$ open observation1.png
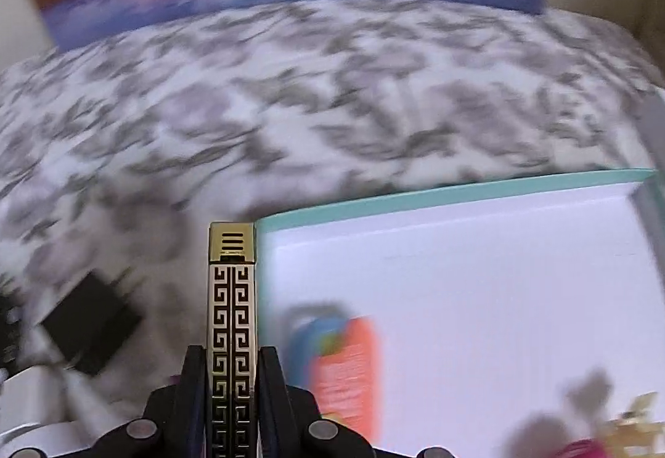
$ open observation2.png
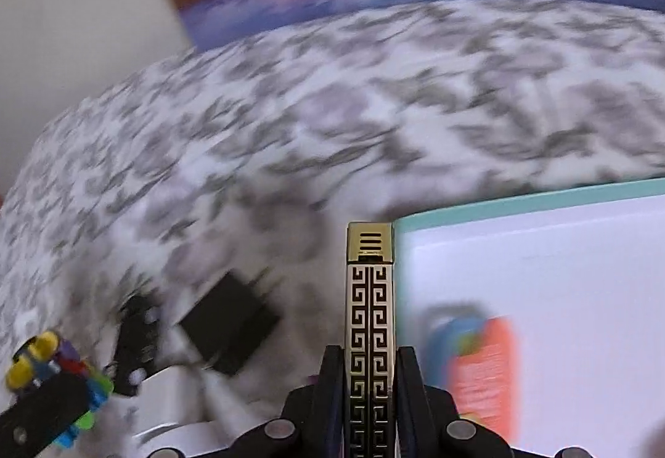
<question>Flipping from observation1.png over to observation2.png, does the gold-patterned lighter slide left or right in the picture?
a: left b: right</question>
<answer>b</answer>
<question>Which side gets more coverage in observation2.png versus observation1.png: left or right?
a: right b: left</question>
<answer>b</answer>
